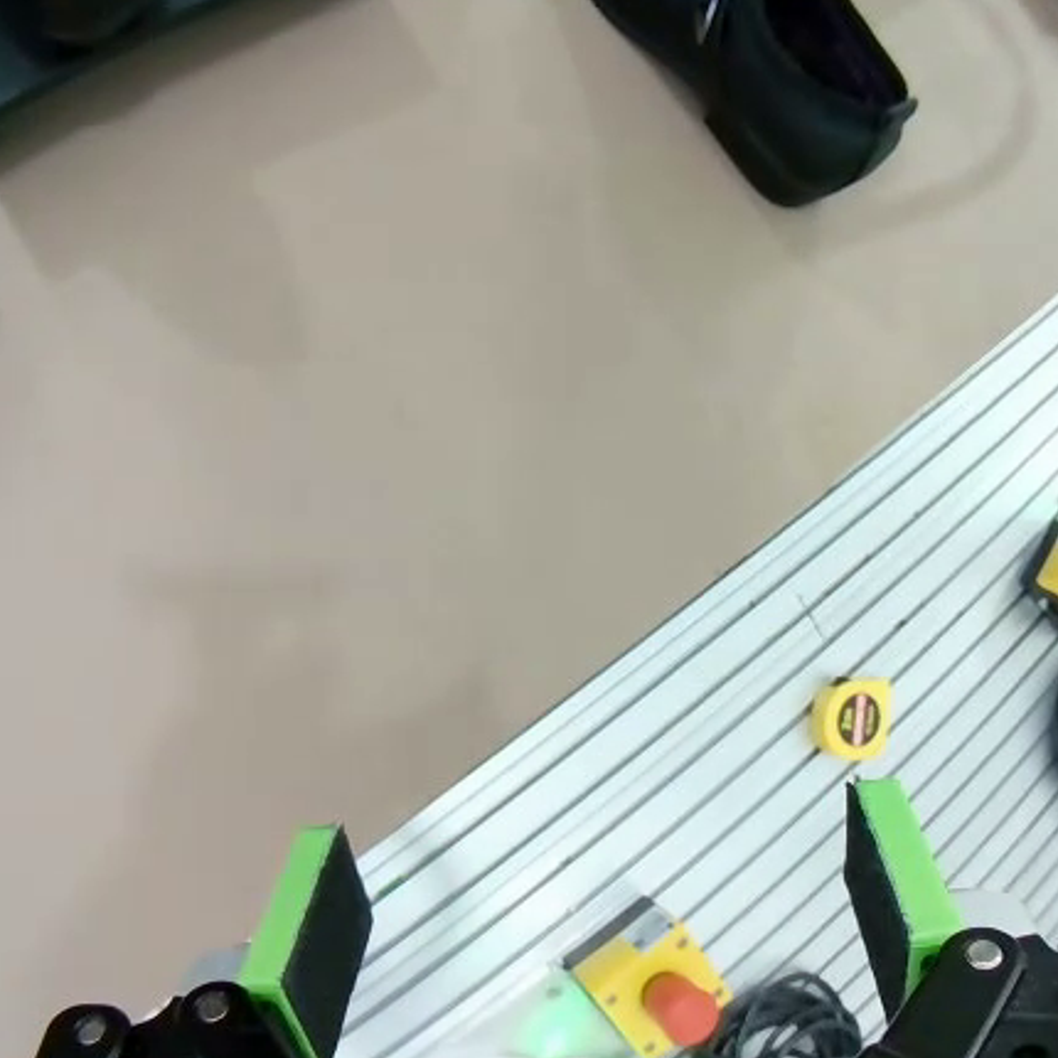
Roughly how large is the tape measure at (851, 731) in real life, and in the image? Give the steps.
True size ≈ 5.9 cm
Edge pixels: (851, 680), (851, 761)
Size in pixels = 761 − 680 = 81 px
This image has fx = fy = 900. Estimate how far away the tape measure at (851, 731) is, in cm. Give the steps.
Distance = focal length × true size ÷ size in pixels = 900 × 5.9 ÷ 81 = 65.6 cm
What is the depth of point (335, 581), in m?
0.387
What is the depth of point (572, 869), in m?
0.570
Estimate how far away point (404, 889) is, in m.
0.532
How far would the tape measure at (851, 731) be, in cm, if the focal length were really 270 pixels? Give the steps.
Distance = focal length × true size ÷ size in pixels = 270 × 5.9 ÷ 81 = 19.7 cm
